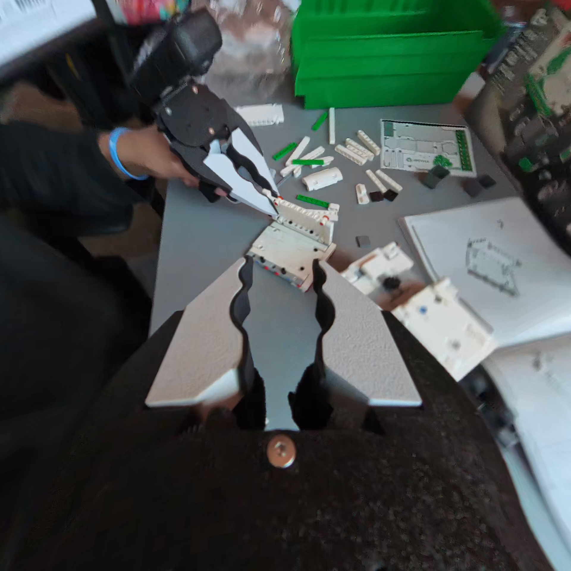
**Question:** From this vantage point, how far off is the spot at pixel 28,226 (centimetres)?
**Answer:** It's about 37.7 centimetres away.

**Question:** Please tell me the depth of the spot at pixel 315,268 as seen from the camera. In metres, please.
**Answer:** The camera is 0.125 metres from the spot at pixel 315,268.

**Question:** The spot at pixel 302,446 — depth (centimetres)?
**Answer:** Close to 5.0 centimetres.

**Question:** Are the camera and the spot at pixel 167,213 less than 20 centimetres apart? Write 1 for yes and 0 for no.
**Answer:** 0

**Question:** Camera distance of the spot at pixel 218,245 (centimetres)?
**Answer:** Its depth is about 32.6 centimetres.

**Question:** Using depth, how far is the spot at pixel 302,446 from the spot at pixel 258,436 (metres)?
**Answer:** Roughly 0.010 metres.

